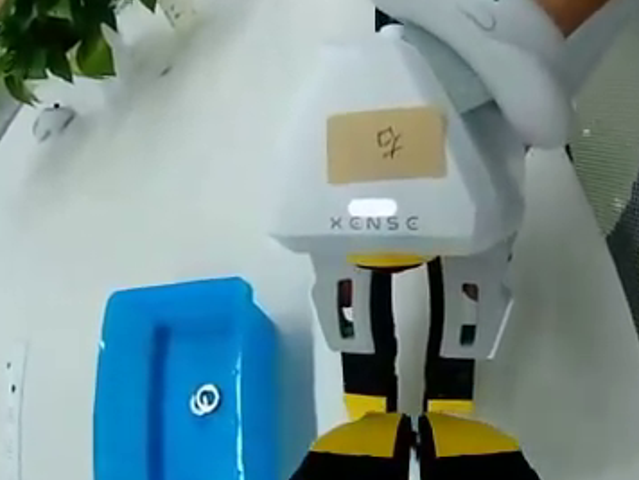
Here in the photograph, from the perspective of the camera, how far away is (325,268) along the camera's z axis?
162mm

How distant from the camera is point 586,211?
23.4 cm

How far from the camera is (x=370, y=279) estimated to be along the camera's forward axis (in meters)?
0.157

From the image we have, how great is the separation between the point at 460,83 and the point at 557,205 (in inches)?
8.80

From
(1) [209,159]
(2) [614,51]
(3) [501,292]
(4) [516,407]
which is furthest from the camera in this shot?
(1) [209,159]

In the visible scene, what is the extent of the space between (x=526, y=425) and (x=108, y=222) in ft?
1.387

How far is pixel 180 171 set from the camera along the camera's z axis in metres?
0.377

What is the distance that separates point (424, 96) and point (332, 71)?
24mm

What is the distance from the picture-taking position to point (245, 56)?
0.475m

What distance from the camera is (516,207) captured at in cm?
8.7

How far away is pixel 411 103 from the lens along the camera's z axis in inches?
3.00

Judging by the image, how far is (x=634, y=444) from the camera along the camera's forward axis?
0.145 metres

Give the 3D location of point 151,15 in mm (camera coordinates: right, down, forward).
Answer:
(-463, -550, 776)

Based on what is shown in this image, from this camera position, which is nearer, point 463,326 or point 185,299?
point 463,326

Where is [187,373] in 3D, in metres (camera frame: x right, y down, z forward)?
(-0.101, 0.094, 0.255)

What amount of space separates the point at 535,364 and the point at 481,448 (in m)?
0.153

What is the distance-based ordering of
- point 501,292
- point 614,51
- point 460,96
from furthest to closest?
point 614,51 → point 501,292 → point 460,96

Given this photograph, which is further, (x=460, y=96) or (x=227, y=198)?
(x=227, y=198)

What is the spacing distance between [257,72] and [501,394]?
1.417 ft

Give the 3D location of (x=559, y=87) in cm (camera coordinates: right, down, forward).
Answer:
(4.9, -3.3, 6.4)

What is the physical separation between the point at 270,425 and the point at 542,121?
0.218 meters

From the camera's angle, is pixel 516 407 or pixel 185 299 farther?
pixel 185 299

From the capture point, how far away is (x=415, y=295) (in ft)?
0.790
